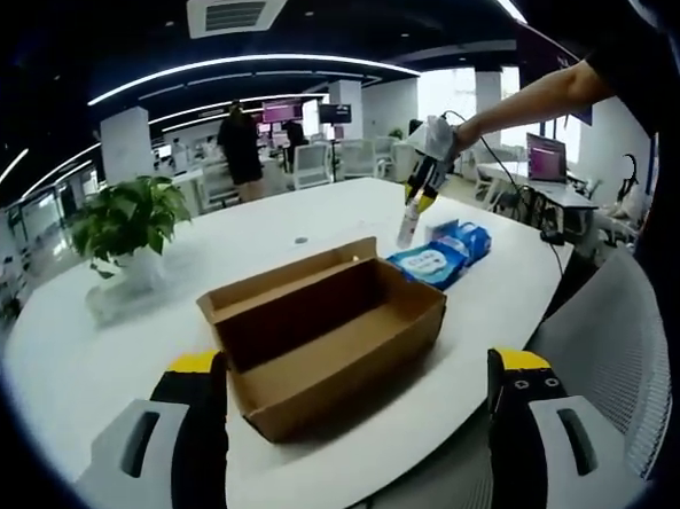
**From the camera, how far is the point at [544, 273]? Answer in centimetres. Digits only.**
44.7

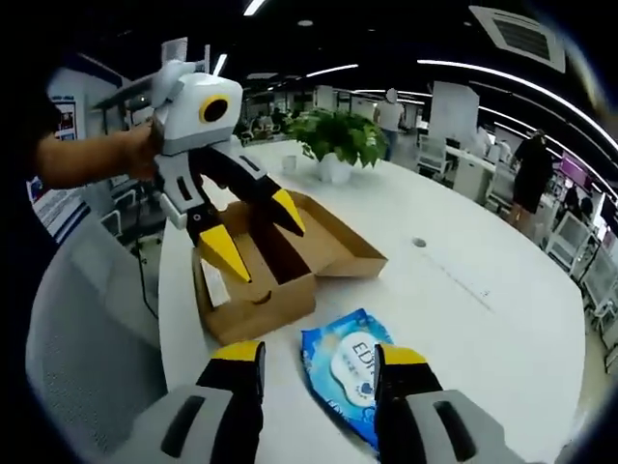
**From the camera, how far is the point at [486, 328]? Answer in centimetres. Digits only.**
27.0

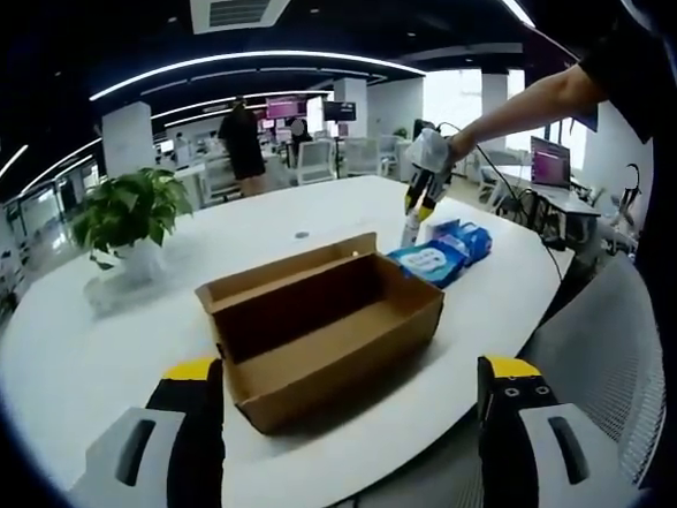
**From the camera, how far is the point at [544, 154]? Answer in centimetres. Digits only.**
73.4

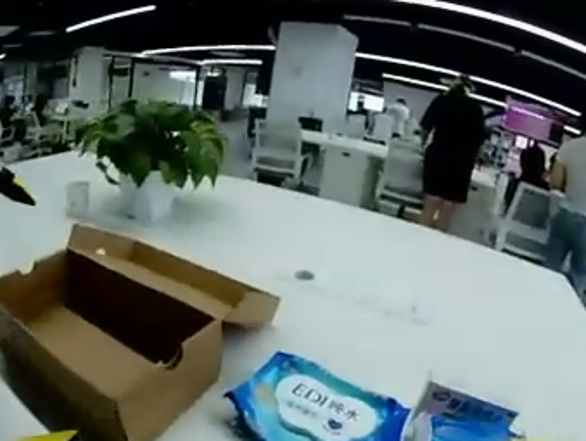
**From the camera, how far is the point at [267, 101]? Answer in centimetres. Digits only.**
564.2

